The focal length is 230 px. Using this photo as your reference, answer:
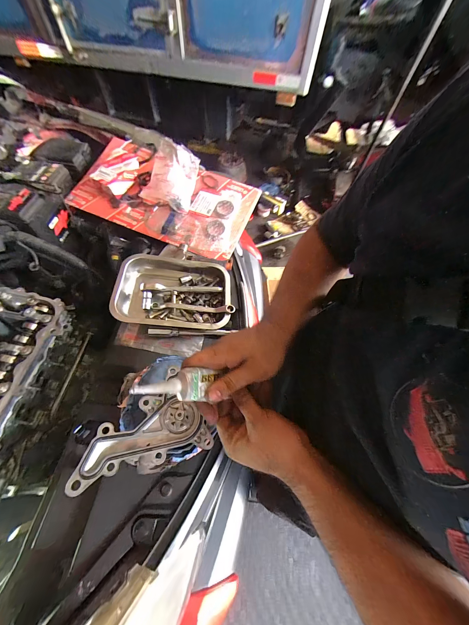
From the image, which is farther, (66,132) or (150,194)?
(66,132)

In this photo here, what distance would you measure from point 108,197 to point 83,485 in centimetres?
71.1

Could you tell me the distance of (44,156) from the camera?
0.73 metres

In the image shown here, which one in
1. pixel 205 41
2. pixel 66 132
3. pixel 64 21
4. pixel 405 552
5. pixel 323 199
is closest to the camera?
pixel 405 552

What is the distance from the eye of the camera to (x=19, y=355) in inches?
19.78

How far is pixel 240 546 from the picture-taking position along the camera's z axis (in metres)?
0.46

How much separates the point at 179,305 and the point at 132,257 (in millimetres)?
167

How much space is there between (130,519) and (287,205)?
7.911 ft

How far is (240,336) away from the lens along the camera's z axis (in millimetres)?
280

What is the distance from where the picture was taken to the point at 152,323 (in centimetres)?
48.3

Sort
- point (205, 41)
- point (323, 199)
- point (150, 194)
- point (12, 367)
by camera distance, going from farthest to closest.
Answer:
point (323, 199), point (205, 41), point (150, 194), point (12, 367)

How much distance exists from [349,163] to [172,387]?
8.337 feet

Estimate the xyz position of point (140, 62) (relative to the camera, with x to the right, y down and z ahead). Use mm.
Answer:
(-624, -1680, 1512)

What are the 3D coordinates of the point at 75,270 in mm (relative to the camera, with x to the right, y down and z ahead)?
(-480, -126, 693)

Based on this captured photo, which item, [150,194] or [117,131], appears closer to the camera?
[150,194]

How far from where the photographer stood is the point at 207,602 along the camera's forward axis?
1.293 ft

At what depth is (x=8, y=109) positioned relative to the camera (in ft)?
2.39

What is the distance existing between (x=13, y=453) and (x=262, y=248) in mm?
1831

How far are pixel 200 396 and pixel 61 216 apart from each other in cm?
76.4

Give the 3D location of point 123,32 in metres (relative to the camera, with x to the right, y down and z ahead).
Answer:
(-0.698, -1.782, 1.429)

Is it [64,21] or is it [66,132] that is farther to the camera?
[64,21]

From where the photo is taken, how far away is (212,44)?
131.9 cm

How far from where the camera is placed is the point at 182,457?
39.5cm
